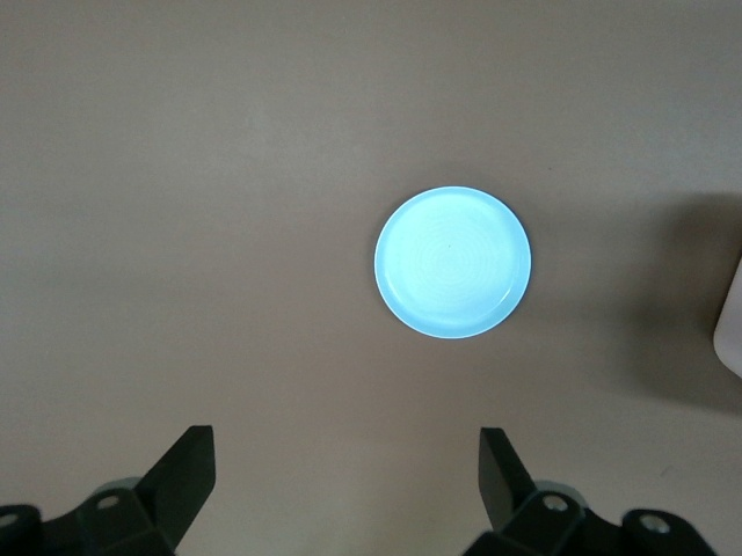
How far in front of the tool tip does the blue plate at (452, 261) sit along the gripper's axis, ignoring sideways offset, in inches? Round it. Counting only the direction the gripper points, the blue plate at (452, 261) is ahead of the jaw tips by 16 in.
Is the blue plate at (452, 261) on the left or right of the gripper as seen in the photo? Relative to the gripper, the blue plate at (452, 261) is on the right.
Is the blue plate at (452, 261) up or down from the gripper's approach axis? In gripper coordinates, pointing straight at the blue plate at (452, 261) requires the gripper to move up.
